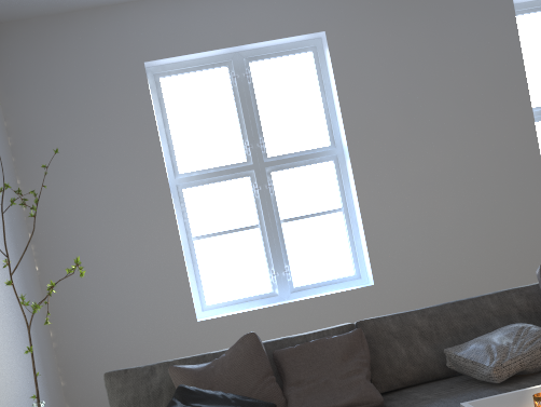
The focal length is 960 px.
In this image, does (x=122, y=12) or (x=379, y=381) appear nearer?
(x=379, y=381)

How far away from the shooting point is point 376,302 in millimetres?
6375

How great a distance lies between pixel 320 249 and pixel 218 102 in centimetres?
122

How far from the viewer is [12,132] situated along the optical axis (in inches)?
246

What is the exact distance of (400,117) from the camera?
6.44 m

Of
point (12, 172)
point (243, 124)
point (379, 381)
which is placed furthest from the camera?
point (243, 124)

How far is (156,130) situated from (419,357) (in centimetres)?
290

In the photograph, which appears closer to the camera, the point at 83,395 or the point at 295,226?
the point at 83,395

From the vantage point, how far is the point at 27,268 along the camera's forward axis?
19.4ft

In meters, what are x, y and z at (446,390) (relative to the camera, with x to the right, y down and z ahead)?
(0.70, 0.75, 3.75)

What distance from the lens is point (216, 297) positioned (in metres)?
6.55

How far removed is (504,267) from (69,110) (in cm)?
306

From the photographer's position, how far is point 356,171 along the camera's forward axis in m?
6.40

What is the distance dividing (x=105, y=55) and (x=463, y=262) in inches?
107

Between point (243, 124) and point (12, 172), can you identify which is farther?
point (243, 124)

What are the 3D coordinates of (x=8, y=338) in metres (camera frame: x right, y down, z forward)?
(-1.34, 0.69, 4.93)

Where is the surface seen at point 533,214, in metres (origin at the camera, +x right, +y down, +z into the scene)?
(1.81, 0.07, 6.48)

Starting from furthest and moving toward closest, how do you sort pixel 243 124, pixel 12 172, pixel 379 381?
pixel 243 124 > pixel 12 172 > pixel 379 381

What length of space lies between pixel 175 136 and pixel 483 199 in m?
2.13

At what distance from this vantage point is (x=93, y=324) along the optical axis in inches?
245

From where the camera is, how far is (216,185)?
21.6 ft

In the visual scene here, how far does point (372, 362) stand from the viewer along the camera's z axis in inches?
159

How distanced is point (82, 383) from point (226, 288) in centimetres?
114
